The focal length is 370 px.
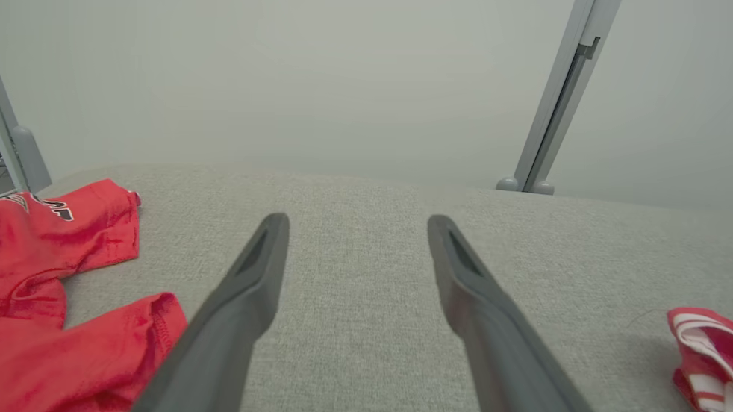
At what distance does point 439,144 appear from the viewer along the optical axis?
0.68 meters

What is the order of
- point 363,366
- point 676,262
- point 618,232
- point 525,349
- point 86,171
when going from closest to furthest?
point 525,349, point 363,366, point 676,262, point 618,232, point 86,171

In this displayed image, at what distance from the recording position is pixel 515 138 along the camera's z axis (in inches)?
26.17

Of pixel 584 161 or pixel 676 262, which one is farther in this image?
pixel 584 161

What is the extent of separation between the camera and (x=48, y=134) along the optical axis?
722mm

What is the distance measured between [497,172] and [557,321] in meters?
0.50

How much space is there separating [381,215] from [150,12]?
1.800ft

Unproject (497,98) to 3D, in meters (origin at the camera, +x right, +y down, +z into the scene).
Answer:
(0.226, -0.187, 0.626)

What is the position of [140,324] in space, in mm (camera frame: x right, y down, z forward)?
(-124, 65, 198)

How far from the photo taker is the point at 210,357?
67mm

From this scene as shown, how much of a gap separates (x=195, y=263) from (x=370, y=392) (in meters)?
0.16

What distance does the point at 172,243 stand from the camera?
0.921 feet

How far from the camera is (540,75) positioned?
1.969 feet

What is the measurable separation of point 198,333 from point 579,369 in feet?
0.73

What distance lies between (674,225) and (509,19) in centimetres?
37.5

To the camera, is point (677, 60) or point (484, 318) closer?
point (484, 318)

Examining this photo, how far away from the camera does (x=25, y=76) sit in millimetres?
652

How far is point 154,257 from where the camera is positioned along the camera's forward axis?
26.6 centimetres

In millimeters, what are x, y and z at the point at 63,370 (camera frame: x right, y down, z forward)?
(-143, 78, 167)

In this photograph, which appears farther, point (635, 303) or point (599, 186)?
point (599, 186)

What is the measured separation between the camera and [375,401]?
0.19m

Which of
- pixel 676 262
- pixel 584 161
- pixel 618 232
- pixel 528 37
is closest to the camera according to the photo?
pixel 676 262
